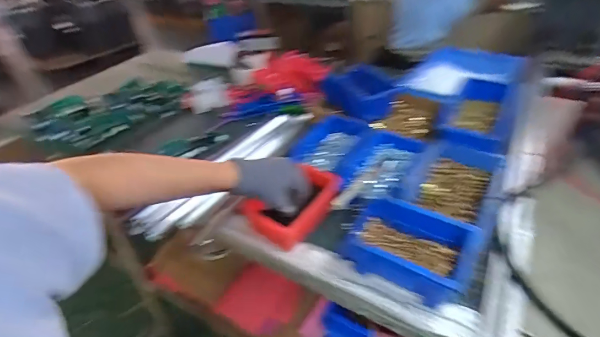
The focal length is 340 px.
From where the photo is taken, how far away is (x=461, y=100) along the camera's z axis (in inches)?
26.75

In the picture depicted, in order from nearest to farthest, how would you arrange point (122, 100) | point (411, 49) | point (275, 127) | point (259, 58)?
point (275, 127), point (259, 58), point (122, 100), point (411, 49)

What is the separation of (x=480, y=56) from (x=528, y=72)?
0.122 m

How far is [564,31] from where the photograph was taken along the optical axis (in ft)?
3.676

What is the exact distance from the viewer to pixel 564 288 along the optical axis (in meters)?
0.488

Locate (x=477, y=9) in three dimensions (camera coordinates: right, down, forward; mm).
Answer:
(664, -594, 1287)

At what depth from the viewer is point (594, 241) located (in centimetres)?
55.1

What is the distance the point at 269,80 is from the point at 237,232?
0.489m

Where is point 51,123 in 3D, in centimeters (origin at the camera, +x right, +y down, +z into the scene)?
(-72.3, -13.1, 100.2)

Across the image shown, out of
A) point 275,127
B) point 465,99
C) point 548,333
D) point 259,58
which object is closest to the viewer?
point 548,333

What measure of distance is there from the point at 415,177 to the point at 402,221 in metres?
0.119

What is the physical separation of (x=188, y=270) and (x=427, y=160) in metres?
0.684

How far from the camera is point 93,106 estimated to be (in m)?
1.034

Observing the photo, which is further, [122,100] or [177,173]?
[122,100]

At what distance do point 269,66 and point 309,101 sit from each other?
0.552 ft

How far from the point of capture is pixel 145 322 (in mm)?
1221

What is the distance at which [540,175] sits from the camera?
2.142 feet

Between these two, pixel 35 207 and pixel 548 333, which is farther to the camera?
pixel 548 333

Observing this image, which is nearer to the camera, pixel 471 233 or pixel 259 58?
pixel 471 233

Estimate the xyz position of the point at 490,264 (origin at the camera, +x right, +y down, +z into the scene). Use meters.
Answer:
(0.283, 0.143, 0.511)

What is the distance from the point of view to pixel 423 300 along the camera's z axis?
0.453 m

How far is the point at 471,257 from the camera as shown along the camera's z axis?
17.46 inches

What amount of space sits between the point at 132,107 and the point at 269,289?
682mm
